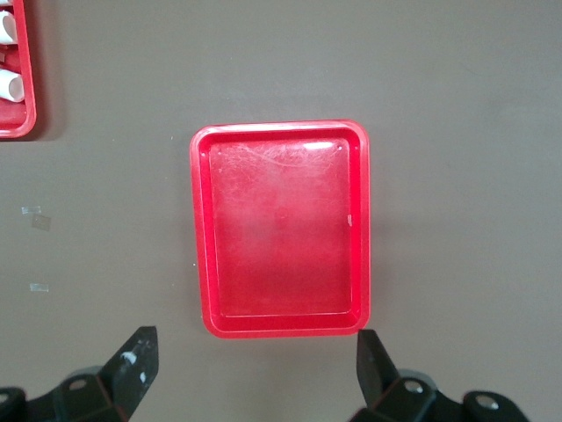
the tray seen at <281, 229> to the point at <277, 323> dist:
155 mm.
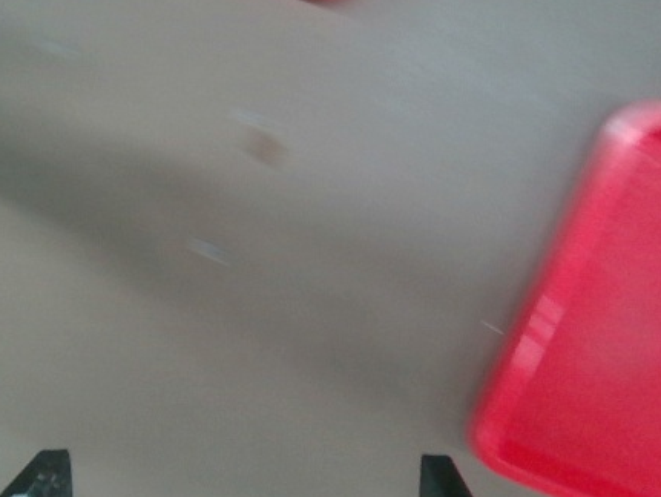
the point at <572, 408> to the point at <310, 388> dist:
237 mm.
